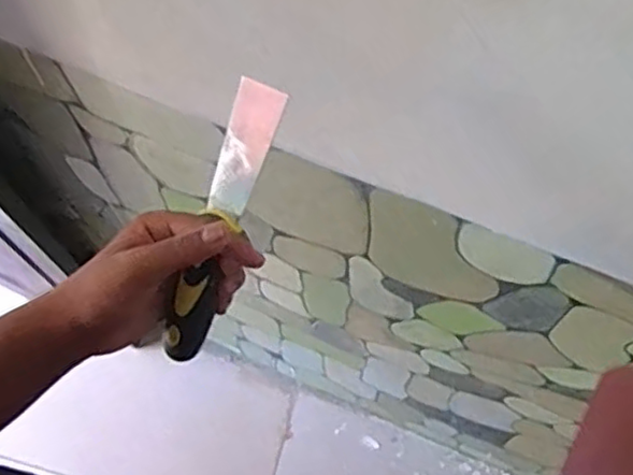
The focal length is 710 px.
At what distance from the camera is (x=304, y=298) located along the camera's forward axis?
3.307 ft

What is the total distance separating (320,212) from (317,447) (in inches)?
34.50

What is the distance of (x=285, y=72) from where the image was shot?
538 mm

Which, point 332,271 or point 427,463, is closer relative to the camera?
point 332,271

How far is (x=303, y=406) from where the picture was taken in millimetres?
1518

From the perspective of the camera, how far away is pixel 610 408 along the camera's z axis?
528 millimetres

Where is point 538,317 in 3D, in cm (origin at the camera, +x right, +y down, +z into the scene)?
(23.0, 8.3, 72.9)

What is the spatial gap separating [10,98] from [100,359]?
0.857 m

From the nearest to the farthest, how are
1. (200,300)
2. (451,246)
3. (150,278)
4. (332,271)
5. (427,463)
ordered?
(150,278) → (200,300) → (451,246) → (332,271) → (427,463)

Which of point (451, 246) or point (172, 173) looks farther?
point (172, 173)

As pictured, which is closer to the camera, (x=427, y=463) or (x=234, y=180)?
(x=234, y=180)

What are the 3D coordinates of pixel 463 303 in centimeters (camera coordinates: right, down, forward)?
(16.5, 7.4, 79.4)

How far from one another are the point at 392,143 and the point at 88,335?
0.914 feet

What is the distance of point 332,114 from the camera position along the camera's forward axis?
1.855 ft

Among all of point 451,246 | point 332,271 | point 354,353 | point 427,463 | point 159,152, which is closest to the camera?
point 451,246

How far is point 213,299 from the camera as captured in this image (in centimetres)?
47.9

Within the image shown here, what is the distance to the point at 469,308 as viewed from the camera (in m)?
0.805

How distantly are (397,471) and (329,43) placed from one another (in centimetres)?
115.5

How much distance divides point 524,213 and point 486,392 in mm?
515

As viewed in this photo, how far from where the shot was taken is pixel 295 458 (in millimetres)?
1475

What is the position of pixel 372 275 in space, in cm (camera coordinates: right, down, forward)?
(6.6, 4.5, 83.6)

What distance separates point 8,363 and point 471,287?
47.7 centimetres

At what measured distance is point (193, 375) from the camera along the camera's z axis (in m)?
1.555
